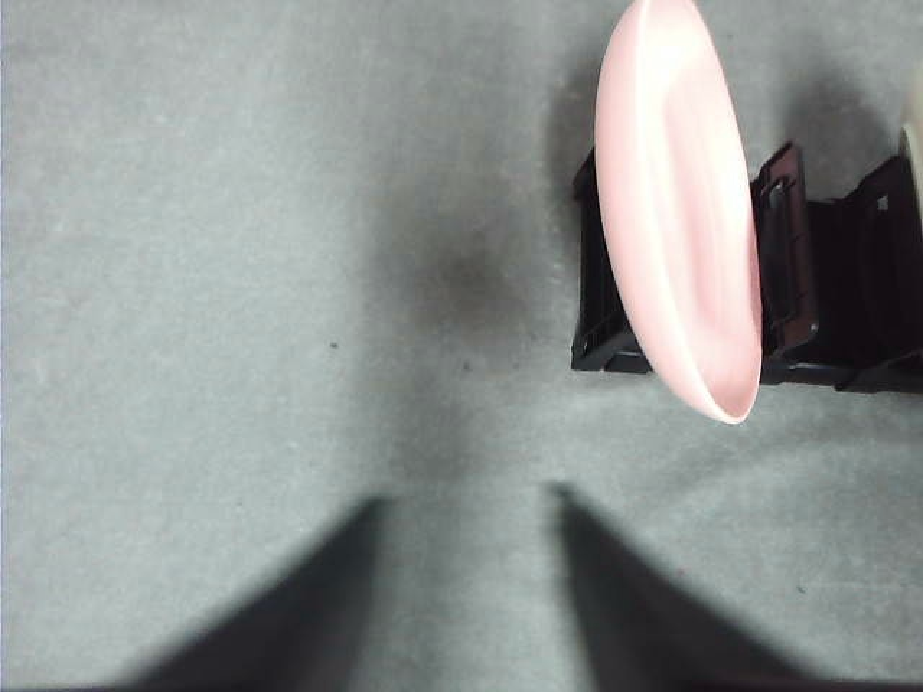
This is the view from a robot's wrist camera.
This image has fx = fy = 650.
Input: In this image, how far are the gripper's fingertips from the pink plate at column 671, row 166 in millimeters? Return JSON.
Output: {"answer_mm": 289}
